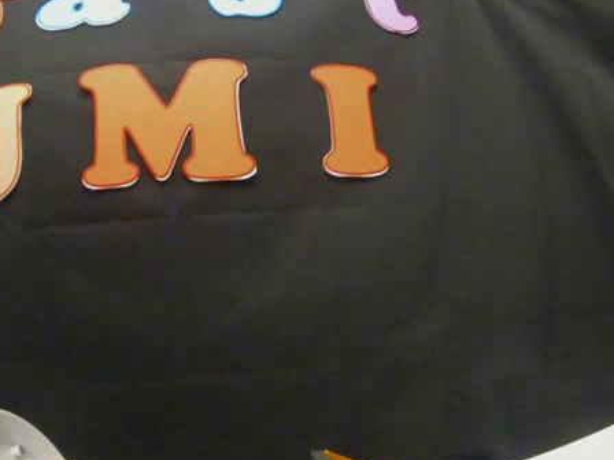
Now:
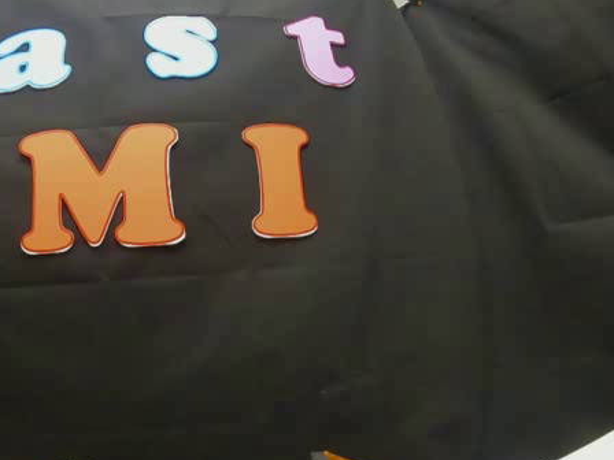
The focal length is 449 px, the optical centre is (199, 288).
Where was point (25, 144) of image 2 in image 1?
[85, 78]
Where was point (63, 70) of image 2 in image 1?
[122, 8]
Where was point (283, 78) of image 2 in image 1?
[348, 22]
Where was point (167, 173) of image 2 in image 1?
[237, 107]
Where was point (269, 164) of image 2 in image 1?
[339, 103]
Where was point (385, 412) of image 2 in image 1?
[451, 364]
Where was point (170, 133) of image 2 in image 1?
[239, 68]
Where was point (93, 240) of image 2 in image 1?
[160, 173]
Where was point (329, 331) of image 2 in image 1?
[400, 277]
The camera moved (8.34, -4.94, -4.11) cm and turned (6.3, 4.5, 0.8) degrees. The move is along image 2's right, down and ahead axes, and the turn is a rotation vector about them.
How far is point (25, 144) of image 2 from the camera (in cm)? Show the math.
In image 1: (85, 78)
Lens distortion: too large to triangulate
Depth by eye ≈ 105.1 cm
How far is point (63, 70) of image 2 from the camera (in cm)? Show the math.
In image 1: (122, 8)
Lens distortion: too large to triangulate
Depth by eye ≈ 109.4 cm
